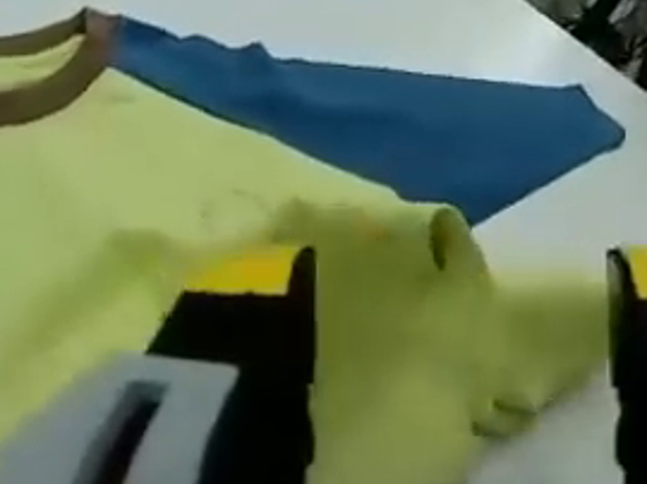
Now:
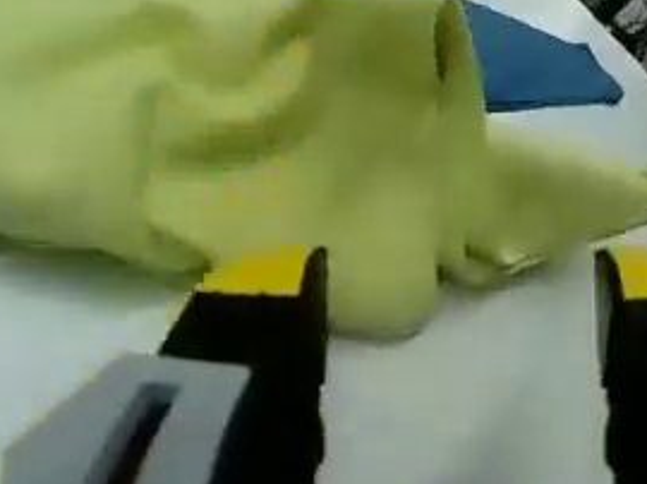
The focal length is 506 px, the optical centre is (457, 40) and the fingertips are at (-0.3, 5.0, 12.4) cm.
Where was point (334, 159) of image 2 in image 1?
[353, 367]
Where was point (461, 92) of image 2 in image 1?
[463, 273]
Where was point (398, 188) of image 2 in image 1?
[421, 371]
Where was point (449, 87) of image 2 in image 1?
[450, 273]
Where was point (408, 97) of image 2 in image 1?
[411, 286]
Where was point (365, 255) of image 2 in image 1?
[400, 435]
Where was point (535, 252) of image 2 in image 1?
[561, 384]
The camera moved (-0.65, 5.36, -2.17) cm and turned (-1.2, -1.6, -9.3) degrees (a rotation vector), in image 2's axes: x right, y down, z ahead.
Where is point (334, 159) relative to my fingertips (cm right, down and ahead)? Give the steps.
Match in image 1: (353, 367)
Lens distortion: too large to triangulate
Estimated depth ≈ 15.0 cm
Right of the camera ≈ -3.8 cm
Down from the camera ≈ 3.7 cm
From the fingertips = (right, down, depth) - fingertips = (-3.8, 3.7, 15.0) - (-0.3, 5.0, 12.4) = (-3.5, -1.3, 2.6) cm
Is that point where the fingertips would close? no
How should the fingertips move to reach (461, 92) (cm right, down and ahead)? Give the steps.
Match in image 1: (463, 273)
Lens distortion: too large to triangulate
Estimated depth ≈ 16.6 cm
Right of the camera = (x - centre x) · depth / focal length = (461 - 457) · 16.6 / 506 = 0.1 cm
Down from the camera = (y - centre y) · depth / focal length = (92 - 40) · 16.6 / 506 = 1.7 cm
From the fingertips = (right, down, depth) - fingertips = (0.1, 1.7, 16.6) - (-0.3, 5.0, 12.4) = (0.4, -3.3, 4.2) cm
Is that point where the fingertips would close? no
